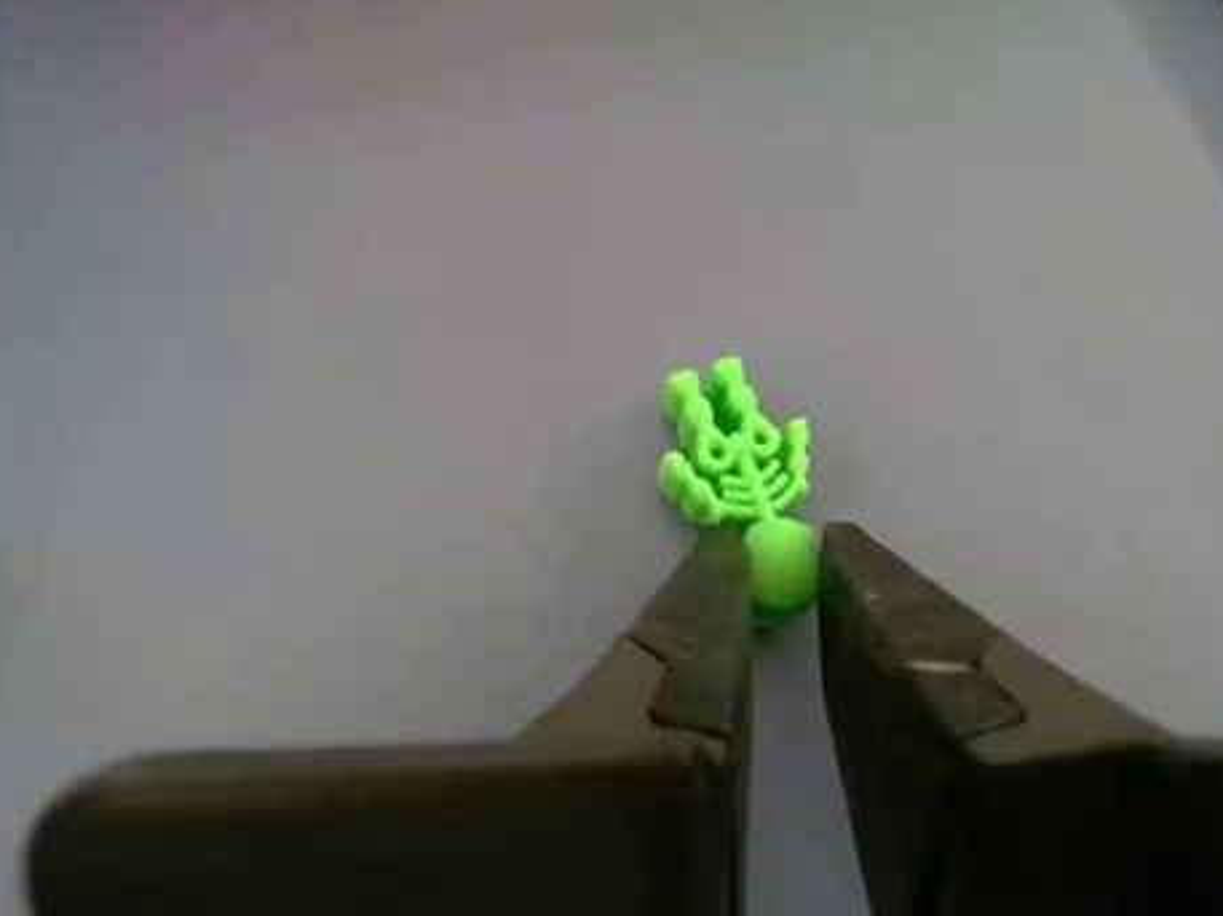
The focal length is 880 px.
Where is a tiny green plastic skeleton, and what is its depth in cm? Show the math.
Location: (737, 472)
Endpoints: (668, 495), (807, 488)
Span in pixels = √((807 − 668)² + (495 − 488)²) = 139 px
True span ≈ 1.8 cm
Distance = focal length × true span / span in pixels = 880 × 1.8 / 139 = 11.4 cm
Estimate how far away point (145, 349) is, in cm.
11.7
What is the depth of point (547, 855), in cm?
3.6
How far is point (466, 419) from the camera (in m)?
0.120
